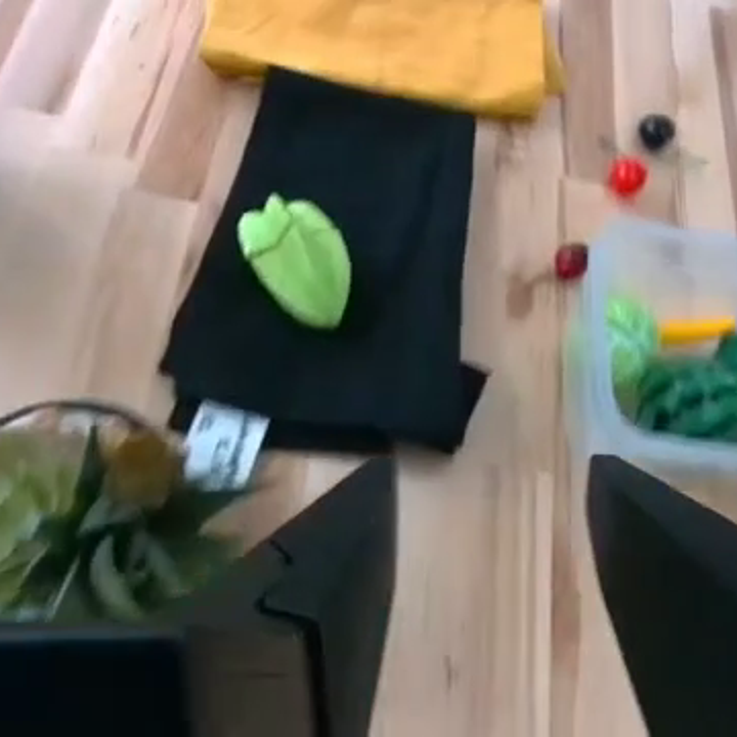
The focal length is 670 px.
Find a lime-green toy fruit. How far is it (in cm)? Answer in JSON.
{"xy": [291, 242], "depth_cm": 34.5}
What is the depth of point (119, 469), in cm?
23.1
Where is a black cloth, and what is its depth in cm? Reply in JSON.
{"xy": [365, 385], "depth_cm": 35.3}
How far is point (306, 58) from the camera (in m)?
0.433
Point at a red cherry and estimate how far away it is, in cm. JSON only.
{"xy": [629, 172], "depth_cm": 44.3}
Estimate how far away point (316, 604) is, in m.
0.060
